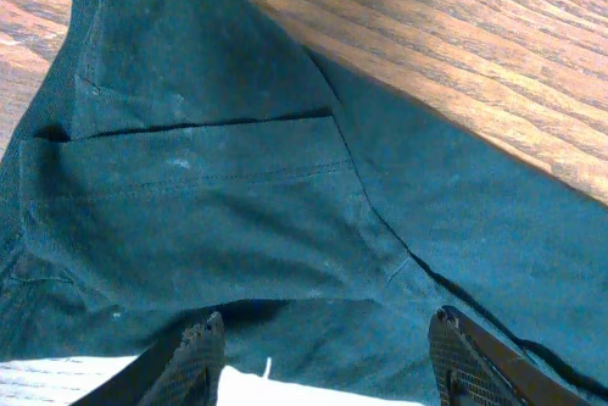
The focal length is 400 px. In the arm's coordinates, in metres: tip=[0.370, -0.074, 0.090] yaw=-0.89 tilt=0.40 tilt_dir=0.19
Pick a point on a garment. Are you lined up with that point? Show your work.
Garment: pixel (226, 181)
Spot straight below the gripper: (285, 238)
Gap right in the picture: about -0.027 m
Gap up in the picture: about 0.027 m
Picture right, in the arm's axes = (cos(yaw), sin(yaw)) = (cos(-0.89), sin(-0.89)) = (0.629, -0.777)
Picture up, in the arm's axes = (-sin(yaw), cos(yaw)) = (0.777, 0.629)
Move = gap right * picture right + gap up * picture up = -0.027 * (0.629, -0.777) + 0.027 * (0.777, 0.629) = (0.004, 0.038) m
New position = tip + move = (0.370, -0.074) + (0.004, 0.038) = (0.374, -0.036) m
Length of the move = sqrt(0.004^2 + 0.038^2) = 0.038 m
Lined up (within 0.02 m)? 0.038 >= 0.02, so no
